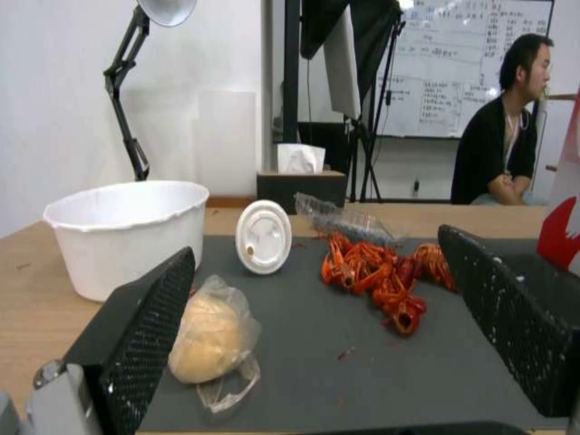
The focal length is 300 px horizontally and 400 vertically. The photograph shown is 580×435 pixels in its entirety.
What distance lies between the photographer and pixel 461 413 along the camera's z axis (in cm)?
26.4

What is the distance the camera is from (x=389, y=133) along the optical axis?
2.58m

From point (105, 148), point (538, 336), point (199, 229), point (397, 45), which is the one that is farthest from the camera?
point (397, 45)

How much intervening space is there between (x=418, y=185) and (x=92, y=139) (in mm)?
2809

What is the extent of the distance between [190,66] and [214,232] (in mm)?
369

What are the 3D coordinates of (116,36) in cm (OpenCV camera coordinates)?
(-45.1, -36.3, 75.7)

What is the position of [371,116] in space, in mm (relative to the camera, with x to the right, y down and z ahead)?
(569, -548, 2031)

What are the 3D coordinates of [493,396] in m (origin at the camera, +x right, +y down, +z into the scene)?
(0.197, 0.126, 0.280)

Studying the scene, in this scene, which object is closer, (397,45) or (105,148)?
(105,148)

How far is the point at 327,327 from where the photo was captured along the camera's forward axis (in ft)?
1.21

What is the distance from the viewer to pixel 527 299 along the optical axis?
77 mm

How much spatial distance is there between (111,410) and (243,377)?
0.770ft

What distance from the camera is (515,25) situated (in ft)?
7.96

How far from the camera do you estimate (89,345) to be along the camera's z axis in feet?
0.23

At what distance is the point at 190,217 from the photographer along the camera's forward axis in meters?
0.43

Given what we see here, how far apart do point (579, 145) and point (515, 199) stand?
1377 mm

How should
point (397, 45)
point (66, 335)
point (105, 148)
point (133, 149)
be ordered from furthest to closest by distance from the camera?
point (397, 45), point (105, 148), point (133, 149), point (66, 335)

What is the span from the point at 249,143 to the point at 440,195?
107.13 inches

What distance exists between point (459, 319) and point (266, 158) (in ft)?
2.01

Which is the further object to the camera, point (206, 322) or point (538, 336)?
point (206, 322)

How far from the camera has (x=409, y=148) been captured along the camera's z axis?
9.289 ft

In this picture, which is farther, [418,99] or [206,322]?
[418,99]

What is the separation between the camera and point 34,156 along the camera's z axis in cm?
80.8
